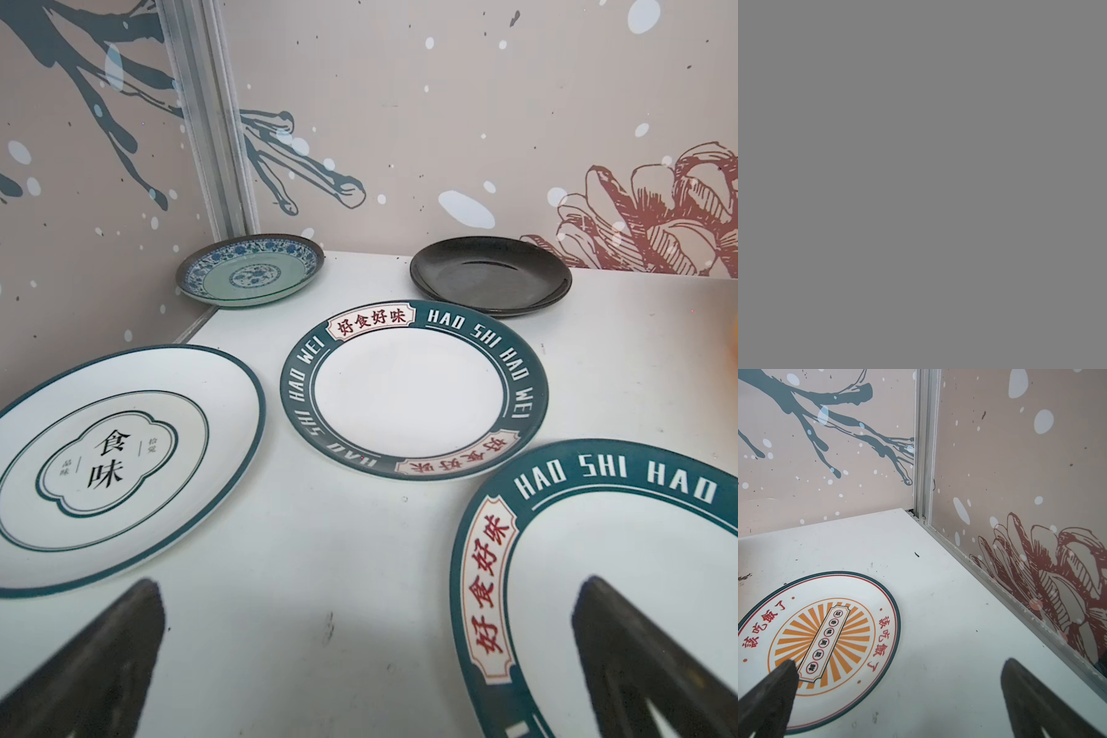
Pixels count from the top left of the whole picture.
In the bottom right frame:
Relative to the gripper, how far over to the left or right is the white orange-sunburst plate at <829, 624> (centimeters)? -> About 8.3 cm left, I think.
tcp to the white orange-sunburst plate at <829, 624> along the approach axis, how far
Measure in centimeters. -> That'd be 12.6 cm.
